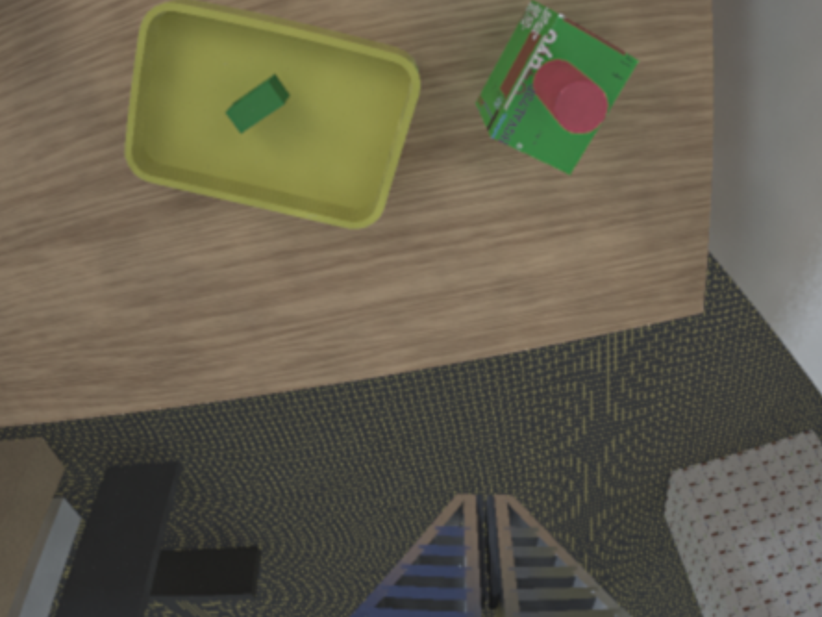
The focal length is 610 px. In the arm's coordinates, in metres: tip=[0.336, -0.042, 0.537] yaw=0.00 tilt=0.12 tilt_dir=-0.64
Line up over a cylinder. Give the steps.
Cylinder: at (571, 97)
Spot straight below the gripper: (413, 48)
Offset right in the picture ≈ 0.097 m
Offset up in the picture ≈ 0.004 m
Picture right, in the arm's axes = (cos(yaw), sin(yaw)) = (cos(0.00), sin(0.00)) = (1.000, 0.000)
Picture up, in the arm's axes = (-sin(yaw), cos(yaw)) = (0.000, 1.000)
Move = offset right · picture right + offset up · picture up = 0.097 · (1.000, 0.000) + 0.004 · (0.000, 1.000) = (0.097, 0.004) m
Target = tip + move = (0.336, -0.042) + (0.097, 0.004) = (0.433, -0.038) m
Distance to move = √(0.097² + 0.004²) = 0.097 m
Lined up before moving (within 0.02 m)? 0.097 ≥ 0.02, so no
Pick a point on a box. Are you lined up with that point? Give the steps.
Box: at (519, 99)
Spot straight below the gripper: (413, 48)
Offset right in the picture ≈ 0.078 m
Offset up in the picture ≈ -0.017 m
Picture right, in the arm's axes = (cos(yaw), sin(yaw)) = (cos(0.00), sin(0.00)) = (1.000, 0.000)
Picture up, in the arm's axes = (-sin(yaw), cos(yaw)) = (0.000, 1.000)
Move = offset right · picture right + offset up · picture up = 0.078 · (1.000, 0.000) + (-0.017) · (0.000, 1.000) = (0.078, -0.017) m
Target = tip + move = (0.336, -0.042) + (0.078, -0.017) = (0.414, -0.059) m
Distance to move = √(0.078² + (-0.017)²) = 0.080 m
Lined up (within 0.02 m)? 0.080 ≥ 0.02, so no
